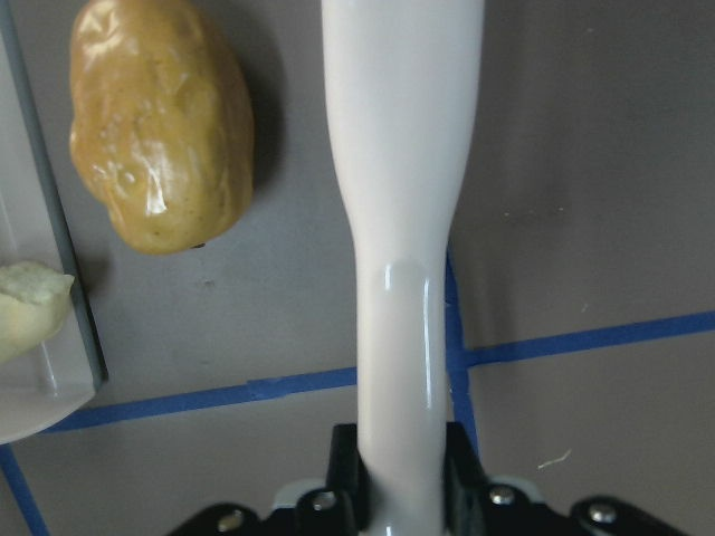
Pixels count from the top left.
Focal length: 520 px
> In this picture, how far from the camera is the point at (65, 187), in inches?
8.8 inches
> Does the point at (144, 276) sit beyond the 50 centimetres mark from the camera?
no
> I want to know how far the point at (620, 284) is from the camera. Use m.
0.236 metres
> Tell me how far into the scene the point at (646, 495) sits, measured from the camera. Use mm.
271 millimetres
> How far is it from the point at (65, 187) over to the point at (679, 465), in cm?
32.5 centimetres
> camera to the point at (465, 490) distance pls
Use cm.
12.1 centimetres
